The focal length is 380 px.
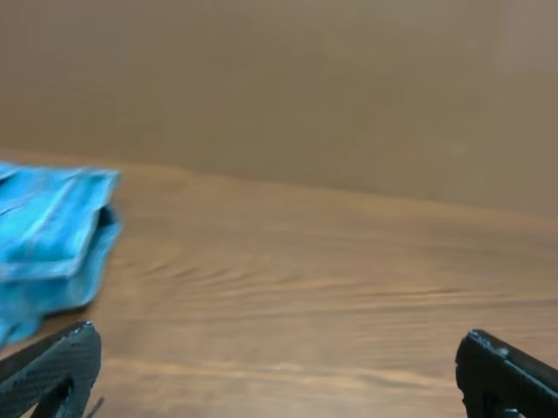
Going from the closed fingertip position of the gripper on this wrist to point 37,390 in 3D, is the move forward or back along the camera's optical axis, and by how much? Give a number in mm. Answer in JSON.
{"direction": "back", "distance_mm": 23}

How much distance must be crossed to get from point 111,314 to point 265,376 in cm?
14.2

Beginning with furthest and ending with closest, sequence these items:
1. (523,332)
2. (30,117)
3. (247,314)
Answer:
(30,117) > (523,332) > (247,314)

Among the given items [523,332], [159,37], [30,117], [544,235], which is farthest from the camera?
[544,235]

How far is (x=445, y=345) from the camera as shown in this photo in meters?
0.358

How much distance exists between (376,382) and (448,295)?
0.572ft

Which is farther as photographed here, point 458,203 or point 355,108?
point 458,203

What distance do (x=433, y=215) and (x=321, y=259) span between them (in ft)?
0.872

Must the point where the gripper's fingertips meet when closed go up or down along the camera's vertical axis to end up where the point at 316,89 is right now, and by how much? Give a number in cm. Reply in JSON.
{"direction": "up", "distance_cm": 21.3}

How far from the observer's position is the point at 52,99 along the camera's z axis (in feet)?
1.791

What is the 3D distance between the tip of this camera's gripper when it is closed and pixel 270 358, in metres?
0.233

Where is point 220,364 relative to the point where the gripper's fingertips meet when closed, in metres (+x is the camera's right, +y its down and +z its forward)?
(-0.046, 0.089, 0.203)

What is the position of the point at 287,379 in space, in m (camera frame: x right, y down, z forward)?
(0.007, 0.134, 0.295)

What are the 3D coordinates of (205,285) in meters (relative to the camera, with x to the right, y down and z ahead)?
(-0.073, 0.076, 0.376)

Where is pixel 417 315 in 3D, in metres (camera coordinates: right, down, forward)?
(0.145, 0.111, 0.391)

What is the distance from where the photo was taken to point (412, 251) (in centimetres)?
50.5

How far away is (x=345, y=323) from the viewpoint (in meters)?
0.362

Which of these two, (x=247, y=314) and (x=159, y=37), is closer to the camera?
(x=247, y=314)

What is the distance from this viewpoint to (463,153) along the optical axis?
2.104 ft

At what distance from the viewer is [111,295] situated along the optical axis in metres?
0.341

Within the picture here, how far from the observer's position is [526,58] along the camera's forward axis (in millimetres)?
569

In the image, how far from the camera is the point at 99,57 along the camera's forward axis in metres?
0.521

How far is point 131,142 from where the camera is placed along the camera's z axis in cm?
58.6

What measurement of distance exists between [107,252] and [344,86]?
0.400m

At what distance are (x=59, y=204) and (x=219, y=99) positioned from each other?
0.295 meters

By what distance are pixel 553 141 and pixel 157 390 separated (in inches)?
28.22

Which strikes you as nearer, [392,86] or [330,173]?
[392,86]
